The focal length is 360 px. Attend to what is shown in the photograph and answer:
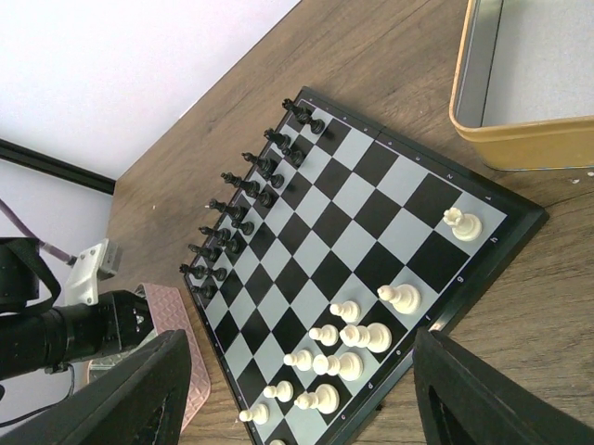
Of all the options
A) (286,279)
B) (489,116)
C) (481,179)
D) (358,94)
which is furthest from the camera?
(358,94)

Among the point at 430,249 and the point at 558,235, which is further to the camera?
the point at 430,249

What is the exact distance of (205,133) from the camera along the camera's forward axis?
0.585 m

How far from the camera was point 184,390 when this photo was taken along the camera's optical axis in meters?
0.095

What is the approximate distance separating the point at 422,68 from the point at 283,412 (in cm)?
31.6

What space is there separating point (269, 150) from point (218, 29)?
0.274m

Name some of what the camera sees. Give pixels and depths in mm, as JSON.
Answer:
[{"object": "board", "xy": [370, 168], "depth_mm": 304}]

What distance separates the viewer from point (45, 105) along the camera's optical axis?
65.6 centimetres

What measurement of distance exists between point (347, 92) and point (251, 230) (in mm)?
177

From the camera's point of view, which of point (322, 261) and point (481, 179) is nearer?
point (481, 179)

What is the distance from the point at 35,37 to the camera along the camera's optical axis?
0.541 metres

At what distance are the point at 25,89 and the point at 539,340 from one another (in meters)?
0.797

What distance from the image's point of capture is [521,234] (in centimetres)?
21.1

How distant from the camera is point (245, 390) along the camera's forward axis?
13.00 inches

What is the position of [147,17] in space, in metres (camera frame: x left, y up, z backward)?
(0.218, 0.303, -0.528)

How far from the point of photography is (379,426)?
25.3 cm

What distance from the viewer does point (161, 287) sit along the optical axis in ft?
1.571

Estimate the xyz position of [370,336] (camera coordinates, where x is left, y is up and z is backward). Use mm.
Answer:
(-51, -77, -244)
